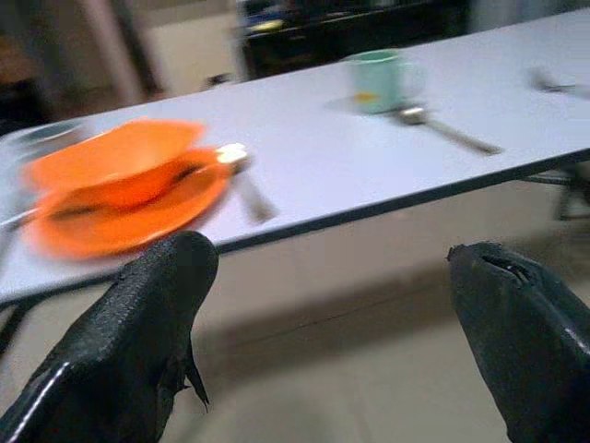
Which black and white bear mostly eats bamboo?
The giant panda
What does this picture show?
It shows a gripper's black fingers in front of a white table set with orange dishes, a green mug and metal cutlery.
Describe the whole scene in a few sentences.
A white table with a dark edge holds an orange bowl on an orange plate, a pale green mug and some metal cutlery. Two black gripper fingers reach in from the bottom corners, with a light tiled floor visible below the table. The picture is rather blurry, and darker furniture can be seen in the background.
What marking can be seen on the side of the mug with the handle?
It has a small yellow-orange patch near its base.
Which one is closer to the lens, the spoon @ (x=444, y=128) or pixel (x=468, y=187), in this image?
Pixel (x=468, y=187).
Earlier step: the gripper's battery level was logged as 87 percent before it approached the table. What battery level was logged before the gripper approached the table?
The battery level was logged as 87 percent.
